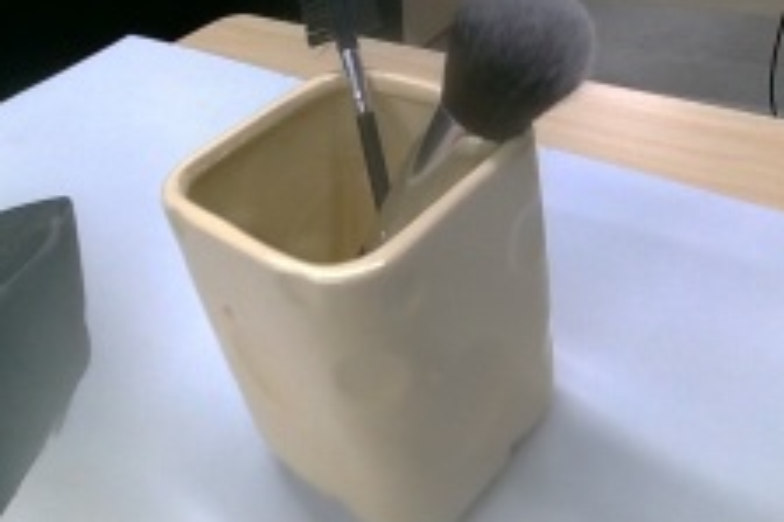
### Is the cup more than 0.2 m wide, edge to edge?
No.

### Which is nearer to the camera, would you say: the powder brush at x=519, y=57 or the comb brush at x=337, y=1? Answer in a sentence.
Of the powder brush at x=519, y=57 and the comb brush at x=337, y=1, nearest the camera position is the powder brush.

### Estimate depth: the cup. Tell me briefly.
The cup appears at a camera distance of 0.172 m.

